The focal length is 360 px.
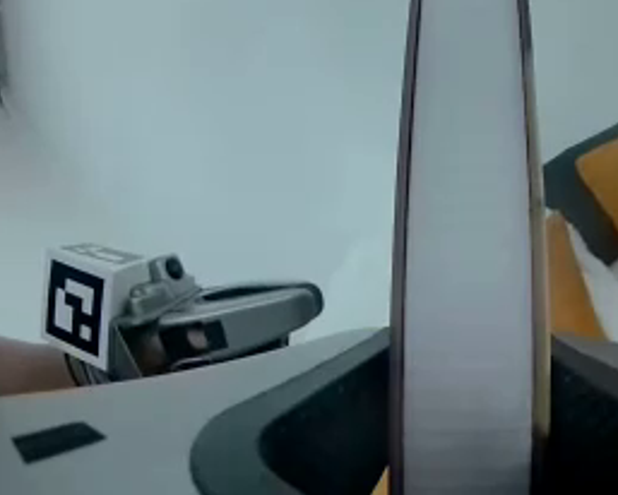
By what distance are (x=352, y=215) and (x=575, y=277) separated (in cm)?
50.2

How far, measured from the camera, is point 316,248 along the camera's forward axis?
0.97m

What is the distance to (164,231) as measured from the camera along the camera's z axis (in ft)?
5.16

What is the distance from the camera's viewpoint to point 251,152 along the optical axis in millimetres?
875

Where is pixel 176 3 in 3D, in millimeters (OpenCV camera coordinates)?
(-328, -497, 722)

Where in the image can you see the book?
(465, 263)

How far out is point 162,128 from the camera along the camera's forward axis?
3.551ft

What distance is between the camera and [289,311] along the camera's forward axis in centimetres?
25.9

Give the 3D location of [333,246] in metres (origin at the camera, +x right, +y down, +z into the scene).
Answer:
(0.057, -0.002, 0.923)

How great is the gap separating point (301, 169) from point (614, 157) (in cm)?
62.0

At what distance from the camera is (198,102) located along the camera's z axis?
2.902 ft

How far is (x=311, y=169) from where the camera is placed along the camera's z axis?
780 millimetres

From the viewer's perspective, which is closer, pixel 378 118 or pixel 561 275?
pixel 561 275

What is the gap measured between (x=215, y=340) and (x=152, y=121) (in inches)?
40.55

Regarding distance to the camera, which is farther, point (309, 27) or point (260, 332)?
point (309, 27)

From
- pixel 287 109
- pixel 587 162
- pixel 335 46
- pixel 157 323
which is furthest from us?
pixel 287 109

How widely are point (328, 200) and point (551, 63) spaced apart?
1.793ft

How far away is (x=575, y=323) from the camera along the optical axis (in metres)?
0.35
